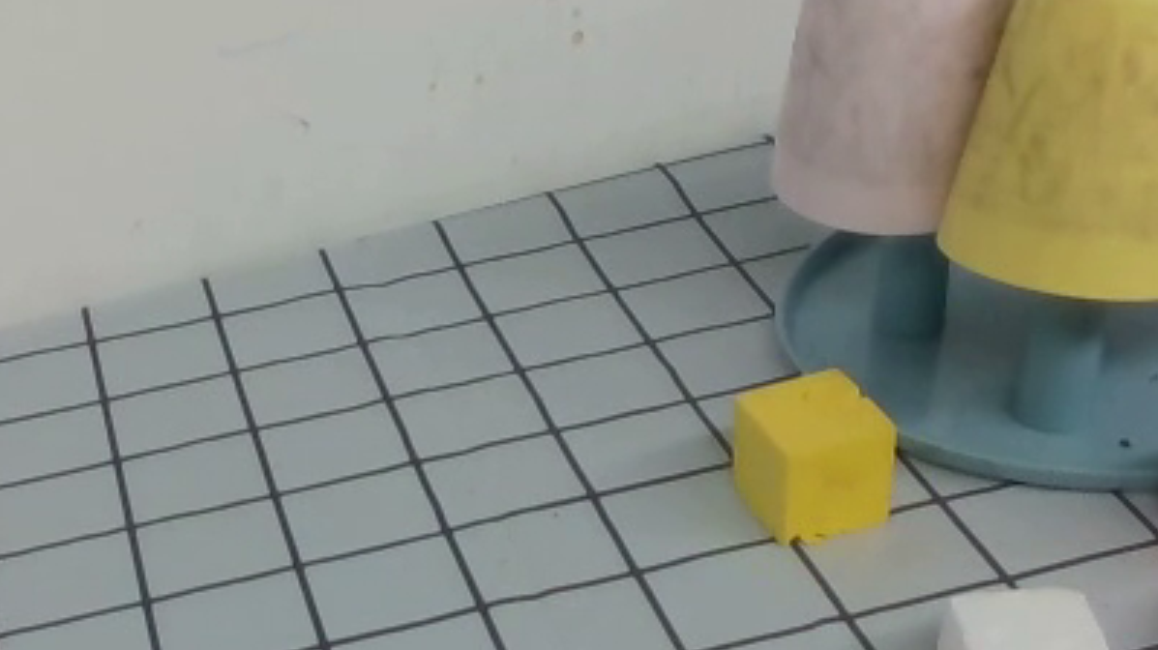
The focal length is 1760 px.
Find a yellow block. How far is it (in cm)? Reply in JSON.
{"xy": [816, 451], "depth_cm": 52.0}
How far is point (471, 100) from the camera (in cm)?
70.8
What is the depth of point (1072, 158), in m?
0.487
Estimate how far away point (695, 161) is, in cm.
74.8
